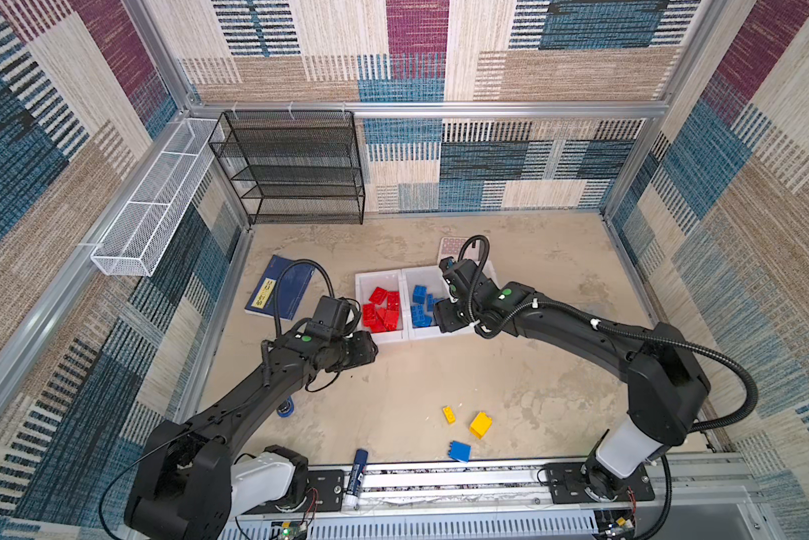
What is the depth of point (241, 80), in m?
0.908
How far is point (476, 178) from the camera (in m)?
1.172
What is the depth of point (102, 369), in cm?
69.6
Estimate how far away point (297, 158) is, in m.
1.096
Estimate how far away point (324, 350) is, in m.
0.620
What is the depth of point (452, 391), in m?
0.876
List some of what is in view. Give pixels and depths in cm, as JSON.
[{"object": "red lego in bin", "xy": [377, 296], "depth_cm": 100.9}, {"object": "yellow lego front brick", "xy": [480, 426], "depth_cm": 80.4}, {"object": "blue lego", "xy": [458, 450], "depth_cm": 79.5}, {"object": "red lego low brick", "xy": [393, 305], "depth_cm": 99.6}, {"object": "small yellow lego", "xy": [449, 414], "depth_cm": 82.5}, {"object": "red lego eight-stud brick", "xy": [390, 320], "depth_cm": 95.2}]
